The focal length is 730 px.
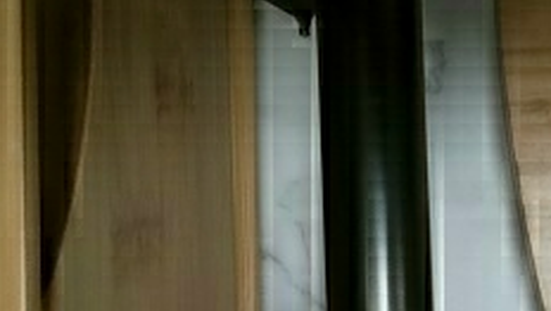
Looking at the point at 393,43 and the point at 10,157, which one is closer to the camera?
the point at 10,157

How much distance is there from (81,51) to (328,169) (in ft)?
0.165

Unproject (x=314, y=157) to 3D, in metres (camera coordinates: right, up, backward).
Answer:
(0.012, -0.001, -0.233)

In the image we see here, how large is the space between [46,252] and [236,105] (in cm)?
10.6

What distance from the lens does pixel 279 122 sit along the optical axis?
0.774ft

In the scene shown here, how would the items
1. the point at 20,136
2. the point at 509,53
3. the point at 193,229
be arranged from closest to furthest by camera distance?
the point at 20,136 < the point at 193,229 < the point at 509,53

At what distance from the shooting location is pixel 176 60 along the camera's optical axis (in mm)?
175

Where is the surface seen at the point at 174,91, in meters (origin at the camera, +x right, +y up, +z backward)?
(-0.023, 0.015, -0.173)

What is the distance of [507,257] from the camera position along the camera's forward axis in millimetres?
216

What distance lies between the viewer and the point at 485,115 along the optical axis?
0.219 metres

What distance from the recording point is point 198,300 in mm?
181

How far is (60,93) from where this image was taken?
0.126 metres

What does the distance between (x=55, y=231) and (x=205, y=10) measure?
90 mm

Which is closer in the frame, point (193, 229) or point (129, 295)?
point (129, 295)

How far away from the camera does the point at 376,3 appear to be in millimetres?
141

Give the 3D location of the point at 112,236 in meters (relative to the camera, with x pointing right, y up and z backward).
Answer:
(-0.030, -0.015, -0.139)

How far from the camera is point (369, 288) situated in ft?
0.455

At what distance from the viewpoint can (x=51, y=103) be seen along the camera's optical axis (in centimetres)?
12.3

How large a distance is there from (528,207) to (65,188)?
13.1 centimetres

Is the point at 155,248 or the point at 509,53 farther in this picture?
the point at 509,53

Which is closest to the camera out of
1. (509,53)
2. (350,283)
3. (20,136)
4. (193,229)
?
(20,136)

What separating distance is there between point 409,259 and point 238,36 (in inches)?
4.01
